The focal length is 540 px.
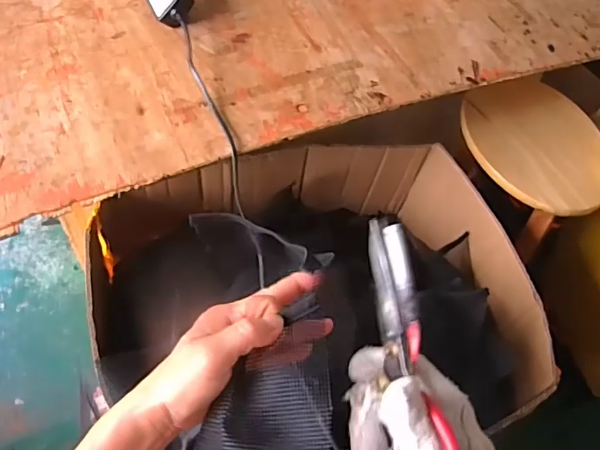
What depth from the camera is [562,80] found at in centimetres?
117.8

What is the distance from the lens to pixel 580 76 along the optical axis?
1.20m

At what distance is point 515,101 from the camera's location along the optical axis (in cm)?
84.2

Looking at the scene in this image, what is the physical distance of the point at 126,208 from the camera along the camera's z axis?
2.346ft

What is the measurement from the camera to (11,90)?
57.9 centimetres

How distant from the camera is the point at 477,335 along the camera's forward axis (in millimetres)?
598

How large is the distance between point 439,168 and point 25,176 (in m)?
0.56

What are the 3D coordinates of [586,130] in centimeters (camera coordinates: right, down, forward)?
(49.7, -16.8, 83.2)

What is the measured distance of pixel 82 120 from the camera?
0.56 m

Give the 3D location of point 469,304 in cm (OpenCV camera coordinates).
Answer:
(20.1, 8.9, 61.3)

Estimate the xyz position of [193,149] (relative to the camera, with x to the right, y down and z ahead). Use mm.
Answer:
(-108, -79, 549)

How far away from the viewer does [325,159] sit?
78.4 centimetres

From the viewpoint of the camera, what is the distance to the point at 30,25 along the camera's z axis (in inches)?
25.75

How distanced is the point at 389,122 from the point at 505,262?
436 mm

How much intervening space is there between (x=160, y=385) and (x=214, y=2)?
549 millimetres
